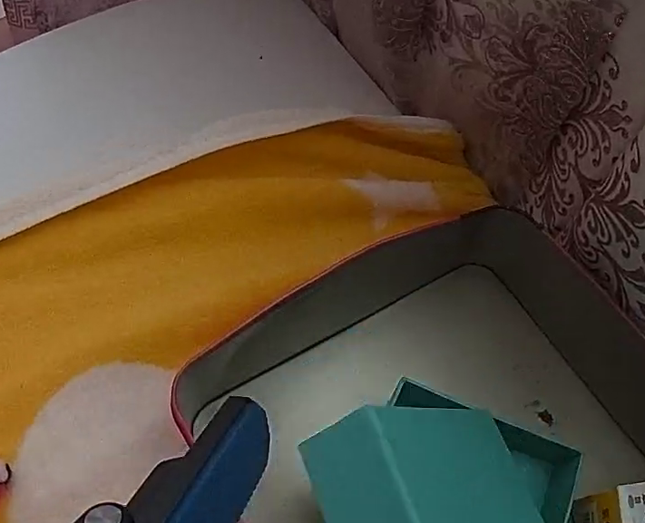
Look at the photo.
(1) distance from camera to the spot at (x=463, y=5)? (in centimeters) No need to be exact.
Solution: roughly 25 centimeters
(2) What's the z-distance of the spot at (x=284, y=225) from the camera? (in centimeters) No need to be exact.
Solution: roughly 29 centimeters
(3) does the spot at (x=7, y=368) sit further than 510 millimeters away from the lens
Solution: no
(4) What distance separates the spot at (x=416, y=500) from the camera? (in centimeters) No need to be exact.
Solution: roughly 14 centimeters
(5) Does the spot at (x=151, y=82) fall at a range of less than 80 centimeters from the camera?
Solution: yes
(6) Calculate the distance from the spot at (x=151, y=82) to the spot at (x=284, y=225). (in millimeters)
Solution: roughly 156 millimeters
